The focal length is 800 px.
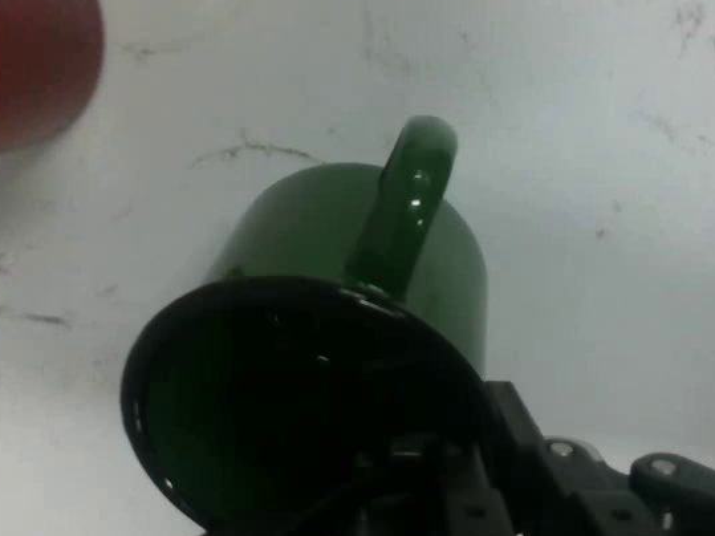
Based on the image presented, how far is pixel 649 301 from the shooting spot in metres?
0.305

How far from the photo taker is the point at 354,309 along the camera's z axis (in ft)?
0.472

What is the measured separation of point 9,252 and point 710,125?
0.272 meters

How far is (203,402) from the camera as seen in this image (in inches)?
7.67

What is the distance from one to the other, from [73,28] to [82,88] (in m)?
0.025

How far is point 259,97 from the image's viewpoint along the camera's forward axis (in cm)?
29.8

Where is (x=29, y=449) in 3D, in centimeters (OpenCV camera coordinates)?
(-14.6, 8.1, 35.7)

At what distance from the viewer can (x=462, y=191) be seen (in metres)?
0.300

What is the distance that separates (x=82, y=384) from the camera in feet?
1.128

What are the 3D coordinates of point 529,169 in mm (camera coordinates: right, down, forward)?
(63, -36, 295)

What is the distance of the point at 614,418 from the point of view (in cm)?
32.1

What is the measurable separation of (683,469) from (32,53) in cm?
20.9

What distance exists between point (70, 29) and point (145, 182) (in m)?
0.065

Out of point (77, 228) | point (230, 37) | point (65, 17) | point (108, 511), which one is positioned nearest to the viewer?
point (65, 17)

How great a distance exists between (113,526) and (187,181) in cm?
16.8

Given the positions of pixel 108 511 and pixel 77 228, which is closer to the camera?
pixel 77 228

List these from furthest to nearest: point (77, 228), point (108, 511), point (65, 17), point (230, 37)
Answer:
point (108, 511)
point (77, 228)
point (230, 37)
point (65, 17)

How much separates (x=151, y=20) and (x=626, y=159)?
17.8 cm

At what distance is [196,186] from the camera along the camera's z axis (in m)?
0.311

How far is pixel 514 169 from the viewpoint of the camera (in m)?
0.295

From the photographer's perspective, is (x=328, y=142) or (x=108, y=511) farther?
(x=108, y=511)

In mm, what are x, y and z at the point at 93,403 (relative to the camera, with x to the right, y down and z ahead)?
(-114, 59, 346)

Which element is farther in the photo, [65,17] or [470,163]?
[470,163]
